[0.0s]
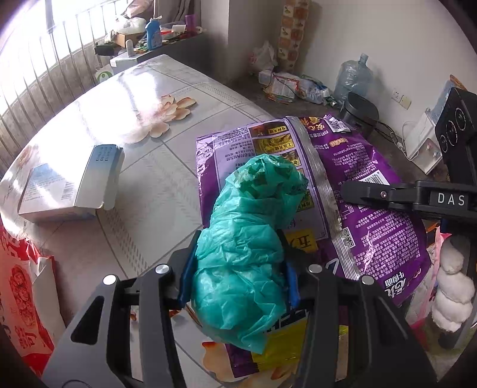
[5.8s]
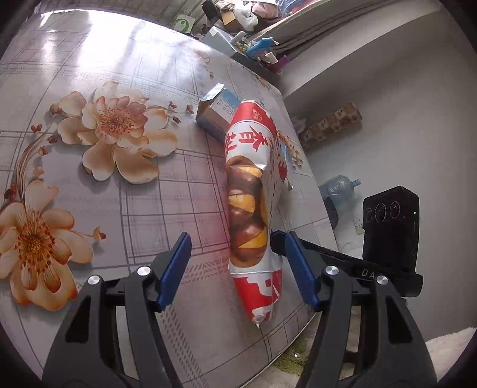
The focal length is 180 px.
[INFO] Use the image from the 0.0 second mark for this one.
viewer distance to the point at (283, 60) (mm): 1203
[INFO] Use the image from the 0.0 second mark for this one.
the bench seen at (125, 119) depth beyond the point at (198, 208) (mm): 66
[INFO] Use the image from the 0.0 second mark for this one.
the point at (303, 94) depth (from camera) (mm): 1107
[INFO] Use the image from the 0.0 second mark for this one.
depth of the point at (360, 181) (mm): 135
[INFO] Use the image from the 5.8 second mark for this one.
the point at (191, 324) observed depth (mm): 102
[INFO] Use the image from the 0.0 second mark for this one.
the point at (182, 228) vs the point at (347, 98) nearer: point at (182, 228)
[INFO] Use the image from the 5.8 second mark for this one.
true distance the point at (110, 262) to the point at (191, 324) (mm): 70
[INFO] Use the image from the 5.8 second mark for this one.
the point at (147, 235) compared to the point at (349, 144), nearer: point at (147, 235)
